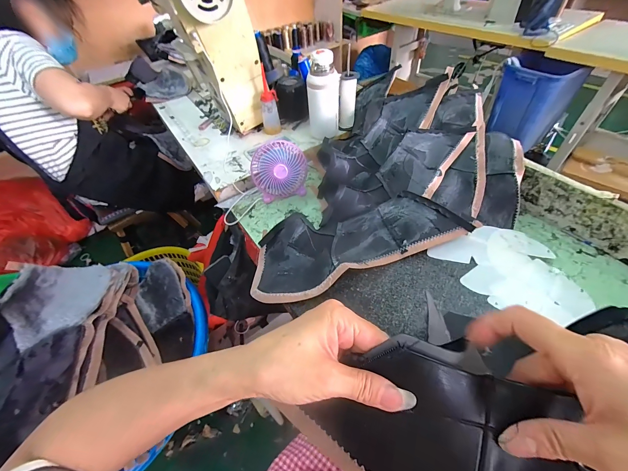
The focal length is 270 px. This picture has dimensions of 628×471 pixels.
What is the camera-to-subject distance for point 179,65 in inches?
52.04

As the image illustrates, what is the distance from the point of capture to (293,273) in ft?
1.645

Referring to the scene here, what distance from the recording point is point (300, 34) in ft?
6.142

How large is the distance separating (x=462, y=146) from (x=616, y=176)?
33.02 inches

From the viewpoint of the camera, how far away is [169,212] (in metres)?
1.226

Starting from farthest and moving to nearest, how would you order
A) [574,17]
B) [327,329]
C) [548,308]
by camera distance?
[574,17]
[548,308]
[327,329]

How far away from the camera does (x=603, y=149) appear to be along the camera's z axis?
146.4 cm

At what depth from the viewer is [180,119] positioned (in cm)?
95.4

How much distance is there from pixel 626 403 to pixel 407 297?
321 mm

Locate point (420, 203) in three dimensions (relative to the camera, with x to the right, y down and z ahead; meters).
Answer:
(0.206, -0.062, 0.521)

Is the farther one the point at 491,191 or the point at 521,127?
the point at 521,127

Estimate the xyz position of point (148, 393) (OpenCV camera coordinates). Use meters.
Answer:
(-0.128, 0.122, 0.209)

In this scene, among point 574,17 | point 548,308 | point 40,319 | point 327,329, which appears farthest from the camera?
point 574,17

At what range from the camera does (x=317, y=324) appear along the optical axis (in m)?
0.192

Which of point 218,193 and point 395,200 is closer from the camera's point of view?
point 395,200

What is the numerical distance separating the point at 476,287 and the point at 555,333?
320 mm

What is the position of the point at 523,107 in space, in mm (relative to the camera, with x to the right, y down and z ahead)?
(981, -600, 1264)

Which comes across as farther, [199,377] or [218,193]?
[218,193]

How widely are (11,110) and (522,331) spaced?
1.248m

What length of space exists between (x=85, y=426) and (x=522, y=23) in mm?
2003

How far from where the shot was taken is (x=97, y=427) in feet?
0.691

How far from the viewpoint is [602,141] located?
1456 millimetres

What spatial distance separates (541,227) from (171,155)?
1.193 m
